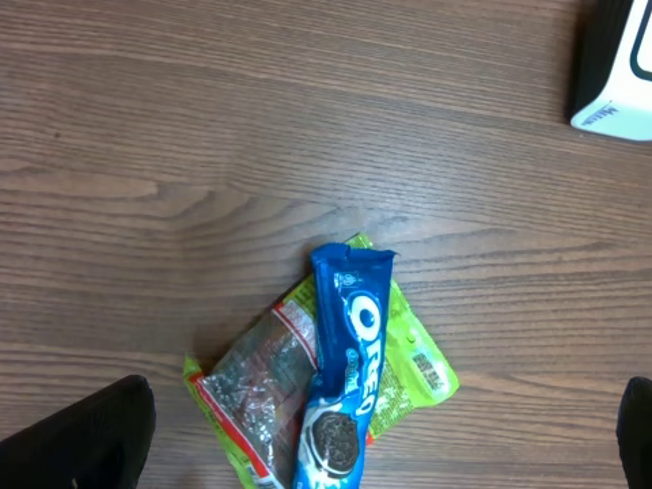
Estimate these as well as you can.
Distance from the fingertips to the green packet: 225 mm.
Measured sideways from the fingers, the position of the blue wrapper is 18 mm to the left.
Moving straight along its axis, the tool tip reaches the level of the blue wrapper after 180 mm.
